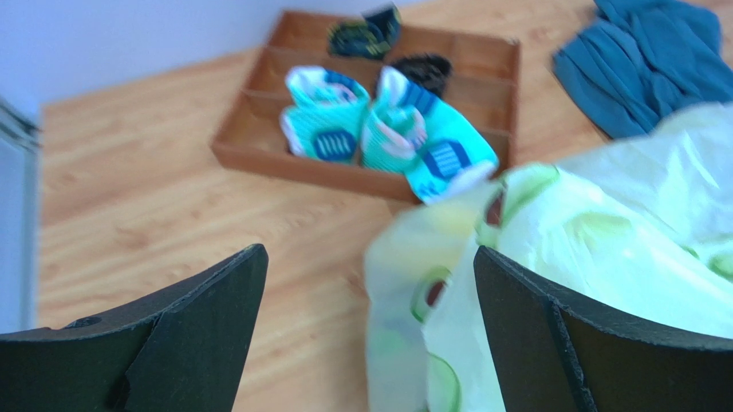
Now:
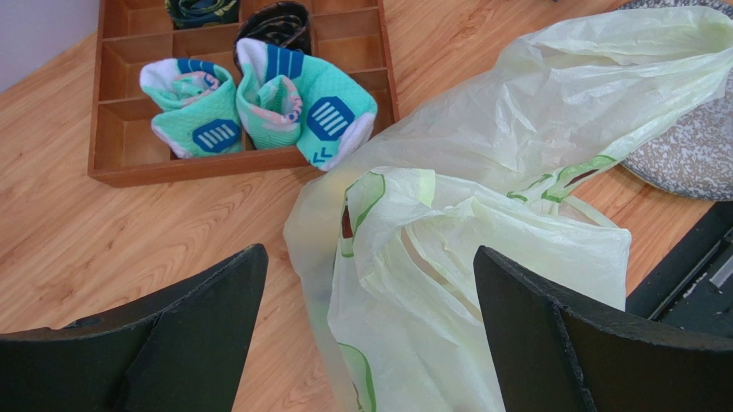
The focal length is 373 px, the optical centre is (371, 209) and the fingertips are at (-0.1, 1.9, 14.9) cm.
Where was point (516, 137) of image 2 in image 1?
[689, 190]
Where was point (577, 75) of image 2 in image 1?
out of view
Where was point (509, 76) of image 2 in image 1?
[689, 130]
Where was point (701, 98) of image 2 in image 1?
out of view
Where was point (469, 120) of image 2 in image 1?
[628, 168]
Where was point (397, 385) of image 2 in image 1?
out of view
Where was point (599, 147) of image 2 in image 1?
out of view
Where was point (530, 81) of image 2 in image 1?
[724, 133]
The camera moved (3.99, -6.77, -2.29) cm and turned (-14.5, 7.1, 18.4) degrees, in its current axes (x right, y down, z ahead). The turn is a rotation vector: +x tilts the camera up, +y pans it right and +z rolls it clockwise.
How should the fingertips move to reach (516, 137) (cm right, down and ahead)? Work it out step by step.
In image 1: (689, 190)
Lens distortion: small
Without the rotation = (689, 190) rotated by (14.5, -7.1, -18.4) degrees = (601, 7)
Parallax in y = 7 - 137 = -130 px
Pixels from centre = 7 - 209 = -202 px
Depth = (focal length × move down - pixels from centre × move ahead) / parallax = (373 × (-6.77) - (-202) × (-2.29)) / (-130) = (-2525.21 - 462.58) / (-130) = -2987.79 / (-130) = 23.0 cm
Right of the camera = (x - centre x) × depth / focal length = (516 - 371) × 23.0 / 373 = 8.9 cm
Down from the camera = (y - centre y) × depth / focal length = (137 - 209) × 23.0 / 373 = -4.4 cm
Offset = (right, down, depth) - fingertips = (8.9, -4.4, 23.0) - (-0.1, 1.9, 14.9) = (9.0, -6.3, 8.1) cm
Would the fingertips close on that exact spot? no
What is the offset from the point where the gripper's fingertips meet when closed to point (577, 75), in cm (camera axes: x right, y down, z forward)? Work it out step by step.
In image 1: out of view, so can't triangulate
Depth by eye ≈ 20.4 cm
Right of the camera ≈ 11.4 cm
Down from the camera ≈ -7.4 cm
Offset = (right, down, depth) - fingertips = (11.4, -7.4, 20.4) - (-0.1, 1.9, 14.9) = (11.5, -9.3, 5.5) cm
Would the fingertips close on that exact spot? no
